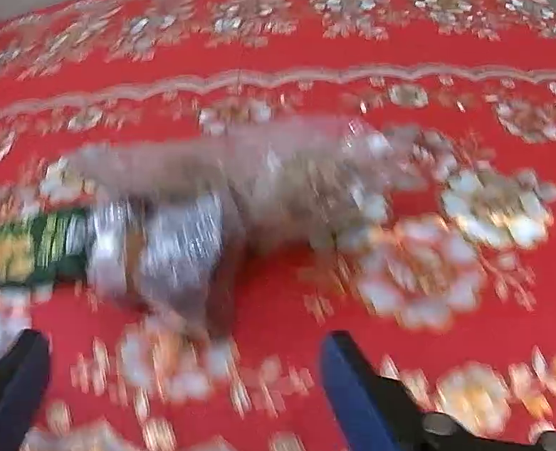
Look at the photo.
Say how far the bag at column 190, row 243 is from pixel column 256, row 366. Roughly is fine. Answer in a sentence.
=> Pixel column 256, row 366 lies at a distance from the bag at column 190, row 243 of about 58 millimetres.
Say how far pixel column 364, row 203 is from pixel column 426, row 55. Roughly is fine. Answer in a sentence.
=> Pixel column 426, row 55 lies at a distance from pixel column 364, row 203 of about 170 millimetres.
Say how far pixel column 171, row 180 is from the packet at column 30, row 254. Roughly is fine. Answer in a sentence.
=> The packet at column 30, row 254 lies at a distance from pixel column 171, row 180 of about 99 millimetres.
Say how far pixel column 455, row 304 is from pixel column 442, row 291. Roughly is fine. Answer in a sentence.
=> Pixel column 442, row 291 lies at a distance from pixel column 455, row 304 of about 9 millimetres.
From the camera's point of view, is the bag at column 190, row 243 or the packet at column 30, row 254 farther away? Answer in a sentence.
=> Of the packet at column 30, row 254 and the bag at column 190, row 243, the one sitting further away is the packet.
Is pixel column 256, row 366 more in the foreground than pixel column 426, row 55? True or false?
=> True.
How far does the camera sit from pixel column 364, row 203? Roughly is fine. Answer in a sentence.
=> The distance from the camera to pixel column 364, row 203 comes out to 221 millimetres.
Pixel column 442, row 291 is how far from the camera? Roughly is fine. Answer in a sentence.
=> Pixel column 442, row 291 lies at roughly 184 millimetres from the camera.
